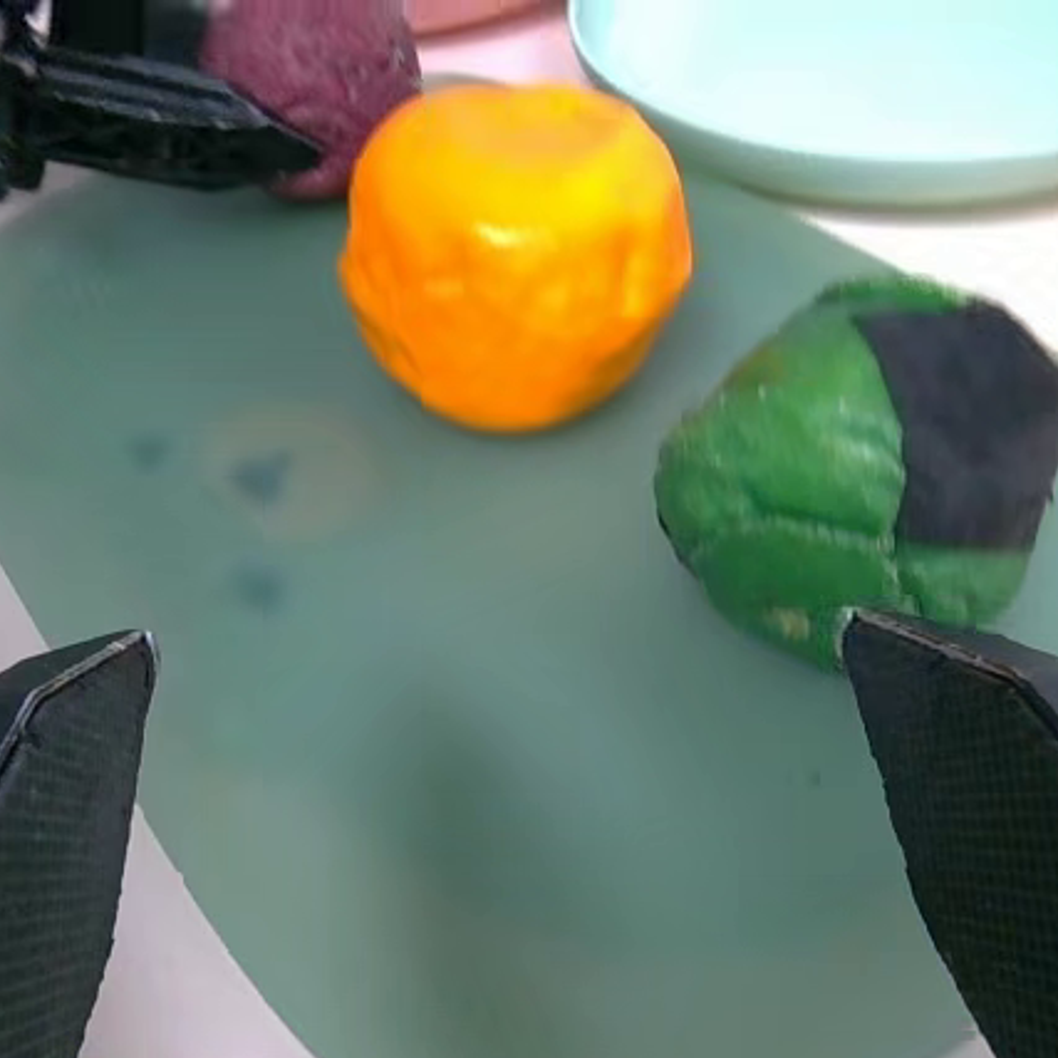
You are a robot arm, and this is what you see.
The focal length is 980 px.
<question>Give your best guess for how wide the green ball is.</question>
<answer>About 6.3 centimeters</answer>
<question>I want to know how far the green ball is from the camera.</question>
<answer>About 14.2 centimeters</answer>
